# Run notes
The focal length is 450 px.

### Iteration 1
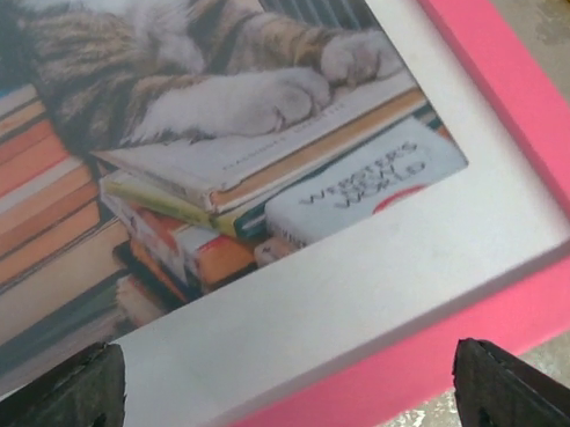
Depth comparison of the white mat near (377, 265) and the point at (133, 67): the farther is the point at (133, 67).
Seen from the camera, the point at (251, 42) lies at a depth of 20.2 centimeters.

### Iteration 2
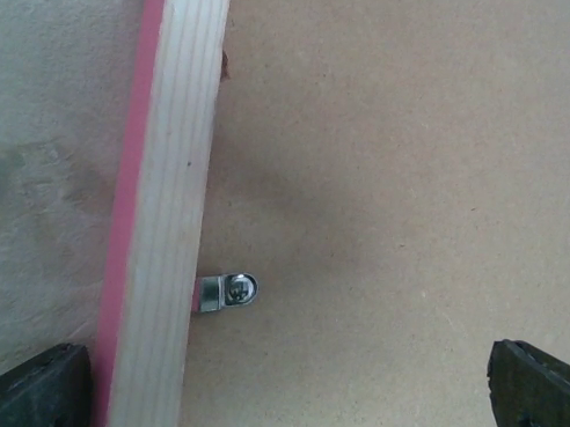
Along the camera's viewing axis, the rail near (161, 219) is 9.3 centimeters out.

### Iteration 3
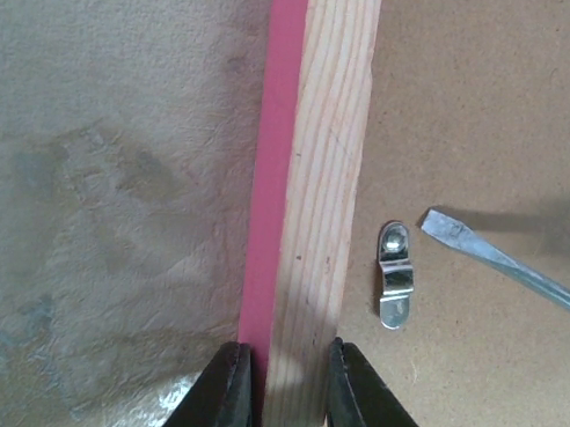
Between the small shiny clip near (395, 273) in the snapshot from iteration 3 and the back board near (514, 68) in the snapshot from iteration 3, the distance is 5.5 centimeters.

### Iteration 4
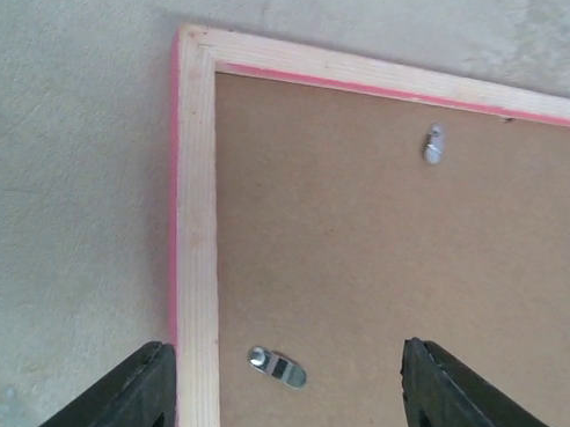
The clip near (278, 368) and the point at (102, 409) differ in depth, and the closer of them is the point at (102, 409).
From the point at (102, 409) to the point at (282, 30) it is 18.7 centimeters.
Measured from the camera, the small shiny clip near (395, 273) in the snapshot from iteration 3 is 10.2 centimeters away.
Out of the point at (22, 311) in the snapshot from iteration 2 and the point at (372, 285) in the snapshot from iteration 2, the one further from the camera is the point at (372, 285) in the snapshot from iteration 2.
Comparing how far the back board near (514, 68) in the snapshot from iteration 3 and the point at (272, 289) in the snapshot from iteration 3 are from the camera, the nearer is the point at (272, 289) in the snapshot from iteration 3.
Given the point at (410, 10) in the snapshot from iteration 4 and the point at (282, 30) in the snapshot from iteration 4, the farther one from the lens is the point at (410, 10) in the snapshot from iteration 4.
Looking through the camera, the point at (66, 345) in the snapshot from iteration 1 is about 17.7 centimeters away.
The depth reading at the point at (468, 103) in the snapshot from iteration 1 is 17.9 centimeters.
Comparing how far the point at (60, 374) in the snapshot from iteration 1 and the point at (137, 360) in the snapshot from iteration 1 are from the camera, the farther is the point at (137, 360) in the snapshot from iteration 1.
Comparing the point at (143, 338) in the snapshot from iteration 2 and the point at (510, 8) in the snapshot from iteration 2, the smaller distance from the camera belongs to the point at (143, 338) in the snapshot from iteration 2.
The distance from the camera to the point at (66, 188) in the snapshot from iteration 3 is 8.4 centimeters.
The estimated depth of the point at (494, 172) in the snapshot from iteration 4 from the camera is 24.3 centimeters.
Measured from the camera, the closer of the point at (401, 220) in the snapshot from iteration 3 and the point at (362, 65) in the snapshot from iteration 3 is the point at (362, 65) in the snapshot from iteration 3.
